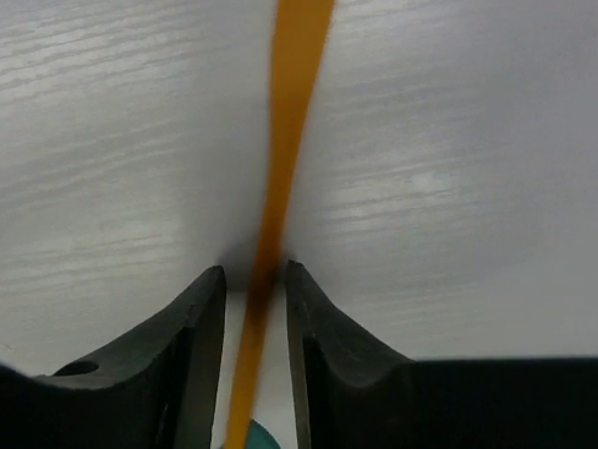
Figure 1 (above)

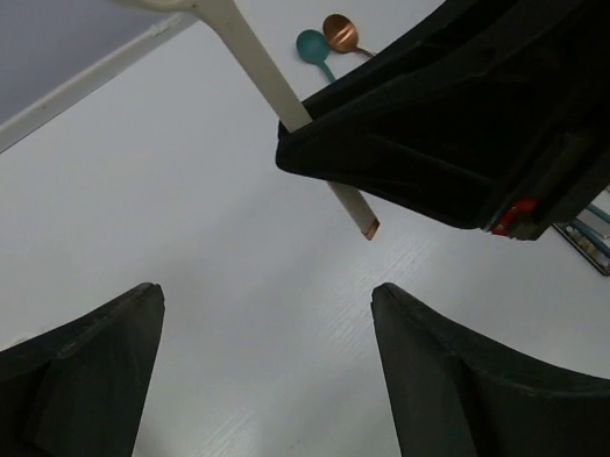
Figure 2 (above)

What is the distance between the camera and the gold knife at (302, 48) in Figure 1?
Approximately 0.125 m.
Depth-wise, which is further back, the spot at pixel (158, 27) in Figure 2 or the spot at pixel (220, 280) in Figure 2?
The spot at pixel (158, 27) in Figure 2 is further.
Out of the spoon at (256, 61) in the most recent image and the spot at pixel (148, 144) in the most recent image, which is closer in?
The closer one is the spoon at (256, 61) in the most recent image.
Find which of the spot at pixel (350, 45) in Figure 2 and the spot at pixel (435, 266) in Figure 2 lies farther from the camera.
the spot at pixel (350, 45) in Figure 2
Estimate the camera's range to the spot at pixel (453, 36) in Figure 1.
Depth: 0.128 m.
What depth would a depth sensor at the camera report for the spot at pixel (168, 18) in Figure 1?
Around 0.120 m.
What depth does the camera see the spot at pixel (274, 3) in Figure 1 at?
Around 0.121 m.
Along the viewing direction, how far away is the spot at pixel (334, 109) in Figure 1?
Approximately 0.133 m.
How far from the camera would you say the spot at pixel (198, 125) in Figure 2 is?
0.532 m or so.
